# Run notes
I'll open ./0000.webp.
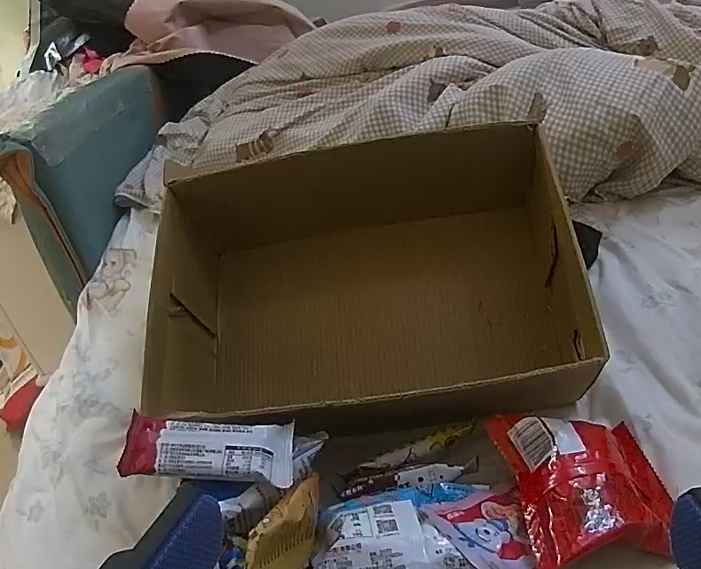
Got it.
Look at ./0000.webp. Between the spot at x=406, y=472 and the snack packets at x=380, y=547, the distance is 6.7 centimeters.
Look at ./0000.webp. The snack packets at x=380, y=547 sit 23.9 centimeters from the camera.
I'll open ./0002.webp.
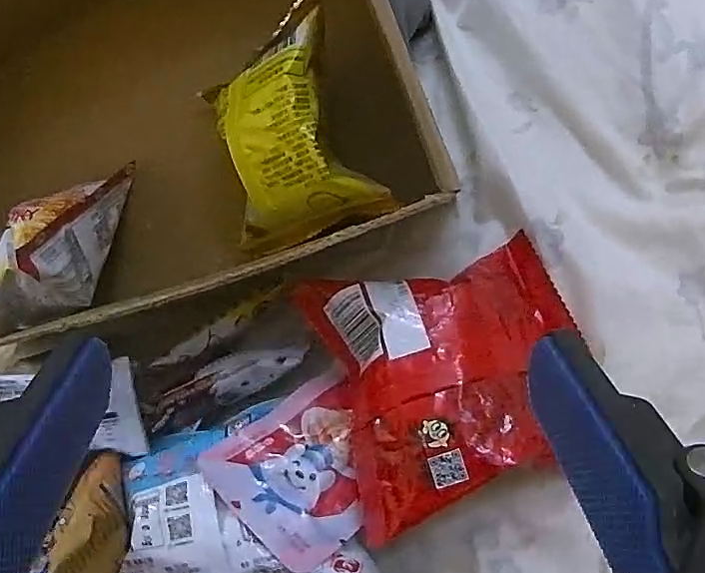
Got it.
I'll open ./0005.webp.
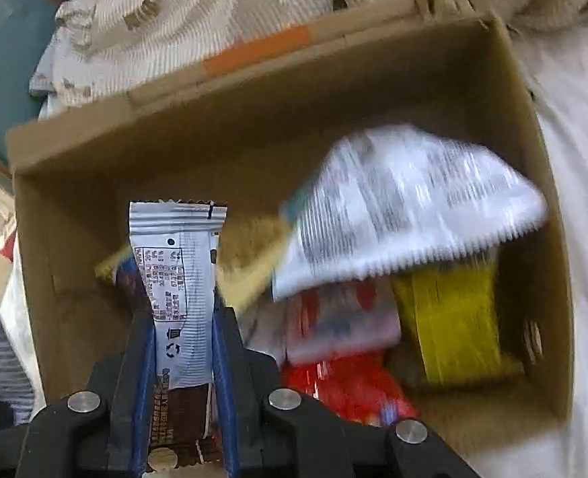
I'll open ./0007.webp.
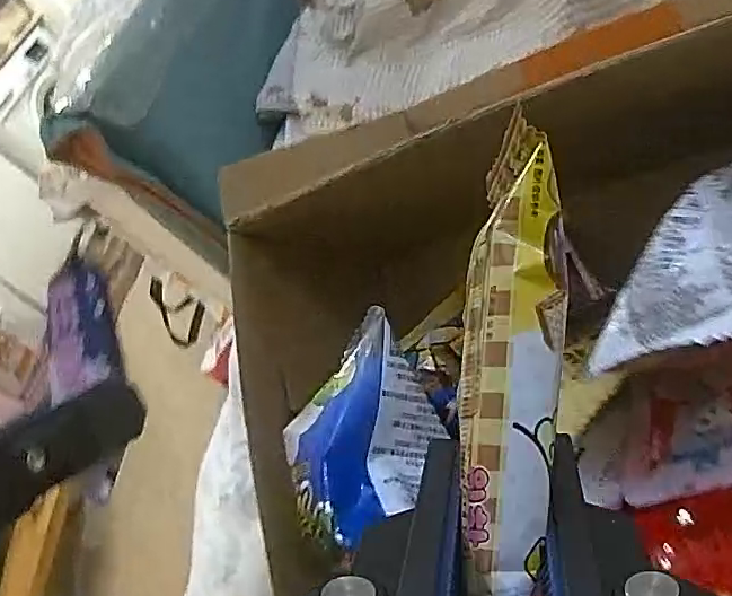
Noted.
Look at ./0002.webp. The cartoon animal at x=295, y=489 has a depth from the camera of 22.1 centimeters.
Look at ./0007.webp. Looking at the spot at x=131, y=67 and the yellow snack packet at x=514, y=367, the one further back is the spot at x=131, y=67.
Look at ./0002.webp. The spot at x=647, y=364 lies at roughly 22.6 centimeters from the camera.
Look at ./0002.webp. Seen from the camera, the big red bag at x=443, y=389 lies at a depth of 20.3 centimeters.
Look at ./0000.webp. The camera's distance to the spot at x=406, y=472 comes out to 30.1 centimeters.
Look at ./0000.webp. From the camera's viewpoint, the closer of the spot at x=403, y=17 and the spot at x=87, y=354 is the spot at x=87, y=354.
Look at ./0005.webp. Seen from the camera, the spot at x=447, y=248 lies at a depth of 15.5 centimeters.
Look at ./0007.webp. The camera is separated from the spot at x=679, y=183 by 26.9 centimeters.
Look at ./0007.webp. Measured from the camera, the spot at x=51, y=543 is 139.2 centimeters away.
